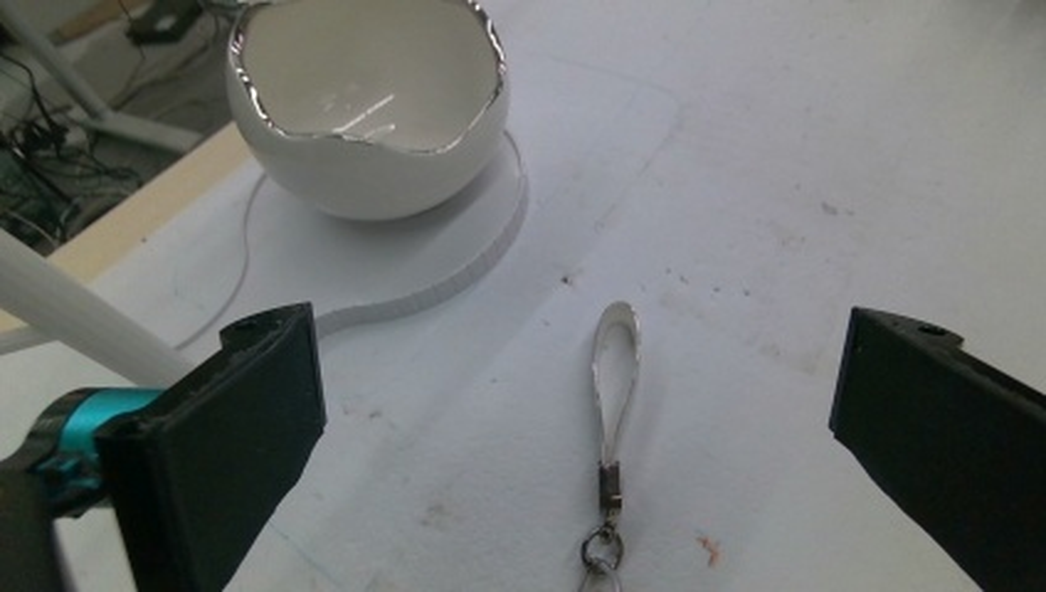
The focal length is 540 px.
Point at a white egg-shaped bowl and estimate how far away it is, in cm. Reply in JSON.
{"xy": [368, 80], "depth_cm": 30.6}
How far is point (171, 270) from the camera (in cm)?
30.6
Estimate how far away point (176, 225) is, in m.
0.330
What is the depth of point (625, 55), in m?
0.386
